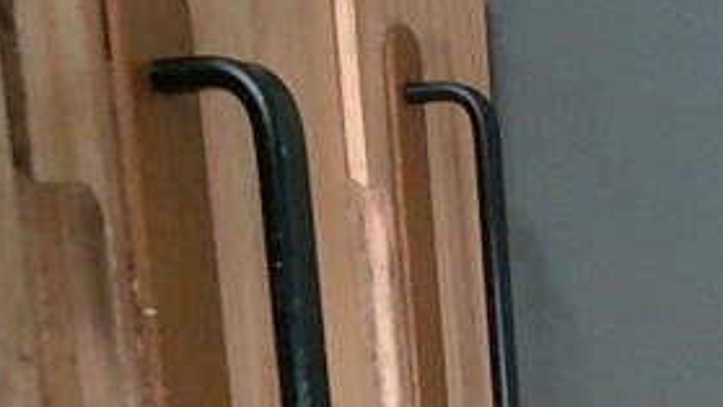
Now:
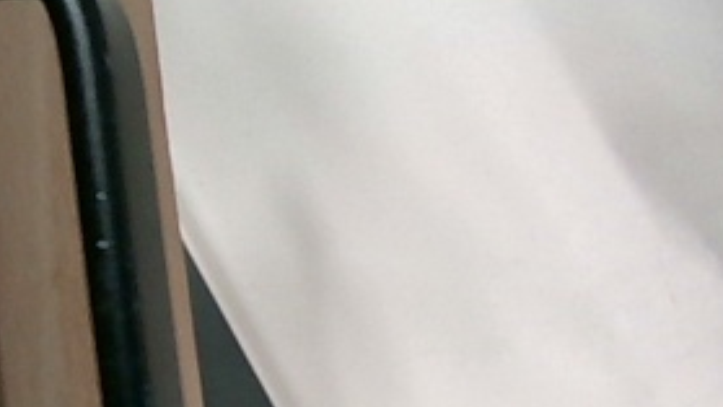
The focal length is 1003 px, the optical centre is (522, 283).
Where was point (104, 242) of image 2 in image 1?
moved
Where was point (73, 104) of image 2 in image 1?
moved
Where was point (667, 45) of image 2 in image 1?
out of view
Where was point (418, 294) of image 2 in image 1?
out of view
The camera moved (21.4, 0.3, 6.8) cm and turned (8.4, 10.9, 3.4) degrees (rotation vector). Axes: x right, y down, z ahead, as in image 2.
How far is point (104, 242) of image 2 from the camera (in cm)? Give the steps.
In image 1: it moved, so can't triangulate
Estimated depth ≈ 12.8 cm
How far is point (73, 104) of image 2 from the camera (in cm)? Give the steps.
In image 1: it moved, so can't triangulate
Estimated depth ≈ 13.1 cm
